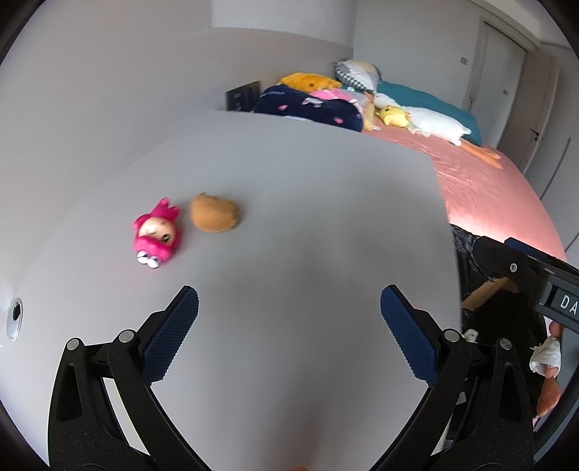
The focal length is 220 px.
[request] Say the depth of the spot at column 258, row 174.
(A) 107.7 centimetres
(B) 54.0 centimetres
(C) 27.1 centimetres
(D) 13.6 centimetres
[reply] (C)
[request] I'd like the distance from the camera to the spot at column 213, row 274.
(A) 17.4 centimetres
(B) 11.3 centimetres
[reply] (A)
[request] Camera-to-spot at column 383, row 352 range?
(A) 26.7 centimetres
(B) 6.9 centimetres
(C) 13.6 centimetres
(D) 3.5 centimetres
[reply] (C)
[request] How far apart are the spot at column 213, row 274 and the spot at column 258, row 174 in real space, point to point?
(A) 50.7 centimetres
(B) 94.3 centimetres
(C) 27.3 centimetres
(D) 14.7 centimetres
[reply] (D)
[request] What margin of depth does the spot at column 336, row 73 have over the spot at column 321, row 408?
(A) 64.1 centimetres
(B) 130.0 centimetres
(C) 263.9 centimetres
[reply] (B)
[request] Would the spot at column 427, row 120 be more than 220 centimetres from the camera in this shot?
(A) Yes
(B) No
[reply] (B)
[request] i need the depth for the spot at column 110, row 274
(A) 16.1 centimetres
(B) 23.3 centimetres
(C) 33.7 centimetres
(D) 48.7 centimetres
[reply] (A)
